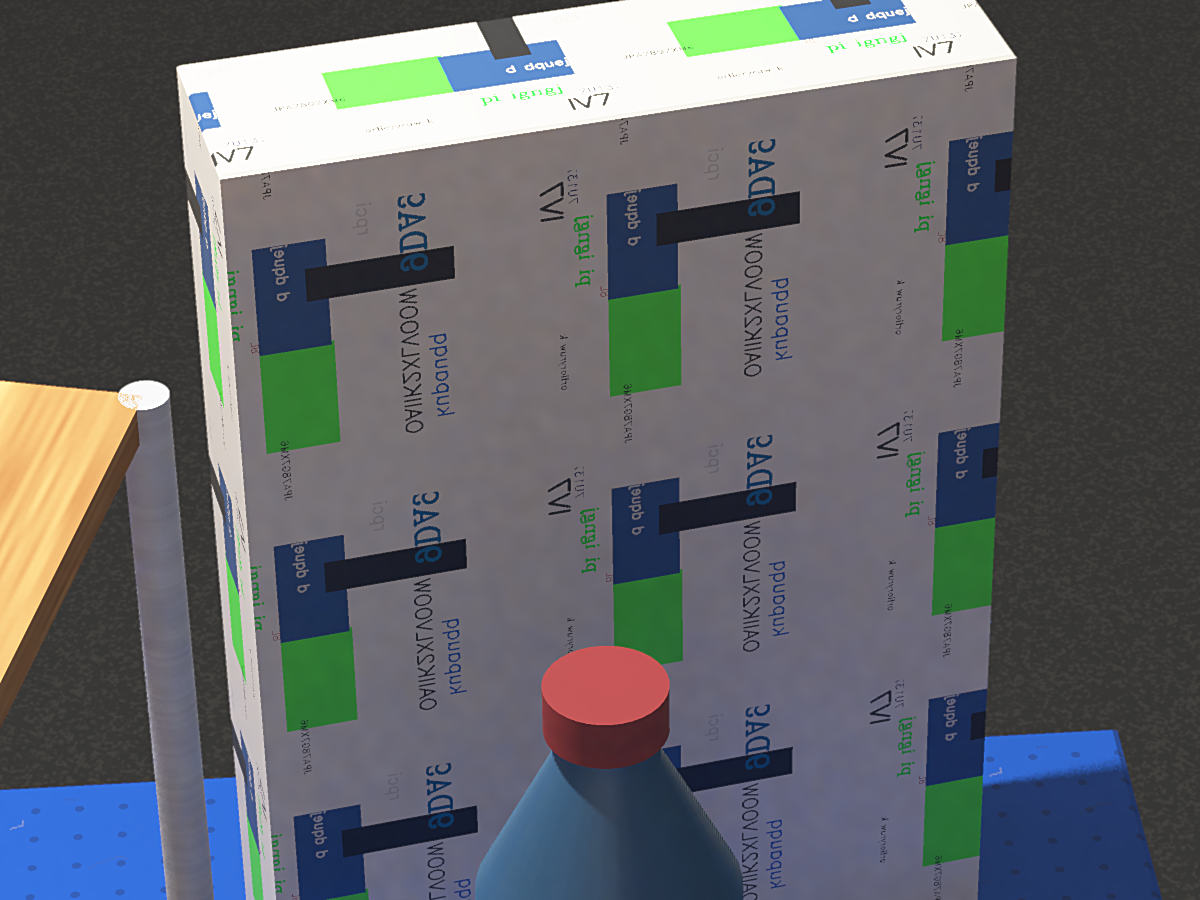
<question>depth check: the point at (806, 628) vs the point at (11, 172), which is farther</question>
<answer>point at (11, 172)</answer>
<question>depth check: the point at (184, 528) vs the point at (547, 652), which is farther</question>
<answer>point at (184, 528)</answer>
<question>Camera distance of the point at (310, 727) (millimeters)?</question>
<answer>1128</answer>
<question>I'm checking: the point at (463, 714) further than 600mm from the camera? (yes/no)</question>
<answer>yes</answer>
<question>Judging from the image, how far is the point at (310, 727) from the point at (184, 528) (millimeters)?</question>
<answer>1498</answer>
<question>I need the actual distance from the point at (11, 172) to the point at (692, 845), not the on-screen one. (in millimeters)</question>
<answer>2023</answer>
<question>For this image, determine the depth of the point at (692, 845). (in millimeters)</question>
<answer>1010</answer>
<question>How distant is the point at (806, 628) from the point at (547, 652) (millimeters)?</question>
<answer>73</answer>
